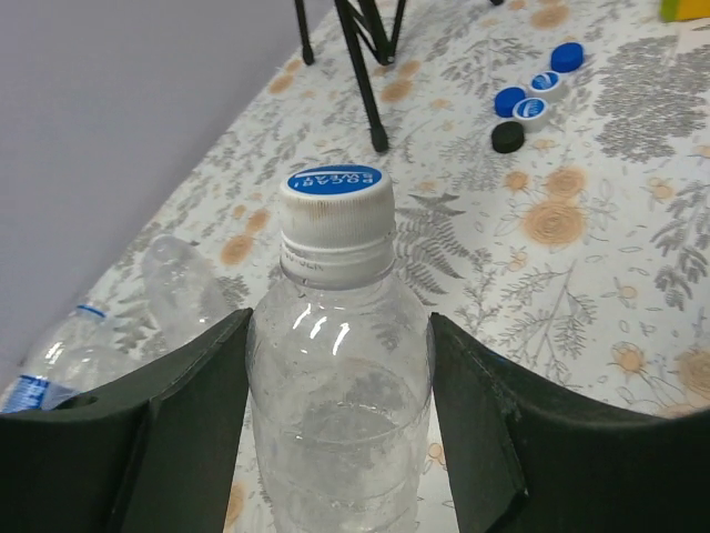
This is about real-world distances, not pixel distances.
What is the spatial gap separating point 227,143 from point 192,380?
565 millimetres

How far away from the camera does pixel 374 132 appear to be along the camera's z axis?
0.450 meters

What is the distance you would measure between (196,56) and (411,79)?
0.960ft

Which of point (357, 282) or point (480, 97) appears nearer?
point (357, 282)

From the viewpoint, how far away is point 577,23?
45.1 centimetres

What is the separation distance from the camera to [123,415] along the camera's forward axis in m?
0.065

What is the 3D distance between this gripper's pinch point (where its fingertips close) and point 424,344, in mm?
32

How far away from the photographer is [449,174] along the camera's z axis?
0.412 meters

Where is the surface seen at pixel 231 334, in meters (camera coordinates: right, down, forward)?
(-0.032, 0.018, 0.121)

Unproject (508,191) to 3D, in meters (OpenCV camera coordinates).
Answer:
(0.141, -0.068, 0.376)

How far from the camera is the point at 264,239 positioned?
0.468m

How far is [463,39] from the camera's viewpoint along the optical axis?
516mm

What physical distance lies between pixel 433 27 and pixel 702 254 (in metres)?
0.422

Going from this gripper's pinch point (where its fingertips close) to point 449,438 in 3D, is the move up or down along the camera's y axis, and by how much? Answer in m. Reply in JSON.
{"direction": "down", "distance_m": 0.027}

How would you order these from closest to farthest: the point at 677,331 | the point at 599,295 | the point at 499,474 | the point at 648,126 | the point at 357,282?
the point at 499,474
the point at 357,282
the point at 677,331
the point at 599,295
the point at 648,126

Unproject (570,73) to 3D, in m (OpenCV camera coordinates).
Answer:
(0.218, -0.191, 0.419)

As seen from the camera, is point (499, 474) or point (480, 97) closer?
point (499, 474)

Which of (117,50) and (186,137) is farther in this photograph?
(186,137)

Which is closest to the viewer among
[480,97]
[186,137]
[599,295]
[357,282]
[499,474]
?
[499,474]

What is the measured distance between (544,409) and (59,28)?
0.589 meters

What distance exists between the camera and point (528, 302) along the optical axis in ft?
1.041

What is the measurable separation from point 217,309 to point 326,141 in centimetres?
23.2

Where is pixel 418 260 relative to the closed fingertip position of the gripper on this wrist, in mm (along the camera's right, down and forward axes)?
(64, -27, 225)

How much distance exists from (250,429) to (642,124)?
41.1 centimetres

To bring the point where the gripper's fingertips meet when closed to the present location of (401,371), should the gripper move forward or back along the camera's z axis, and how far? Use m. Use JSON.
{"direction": "back", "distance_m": 0.028}

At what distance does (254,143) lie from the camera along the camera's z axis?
575 millimetres

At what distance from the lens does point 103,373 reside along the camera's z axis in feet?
1.422
